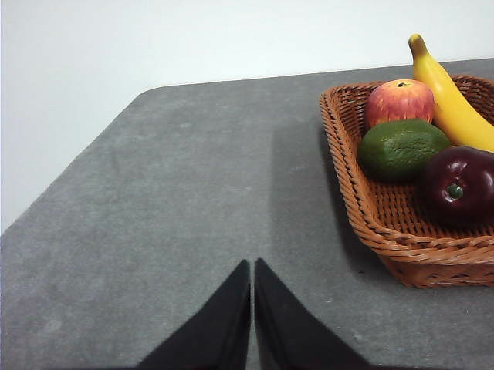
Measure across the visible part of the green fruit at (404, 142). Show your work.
Real size ≈ 7.1 cm
Opposite edges: (368, 175), (427, 122)
Size in pixels = √((427 − 368)² + (175 − 122)²) = 79 px
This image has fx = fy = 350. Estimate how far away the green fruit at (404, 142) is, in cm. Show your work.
Distance = focal length × real size ÷ size in pixels = 350 × 7.1 ÷ 79 = 31.5 cm
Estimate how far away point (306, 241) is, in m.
0.298
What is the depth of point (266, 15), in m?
0.638
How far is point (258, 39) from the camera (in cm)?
66.0
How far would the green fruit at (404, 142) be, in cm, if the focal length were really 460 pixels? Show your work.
Distance = focal length × real size ÷ size in pixels = 460 × 7.1 ÷ 79 = 41.3 cm
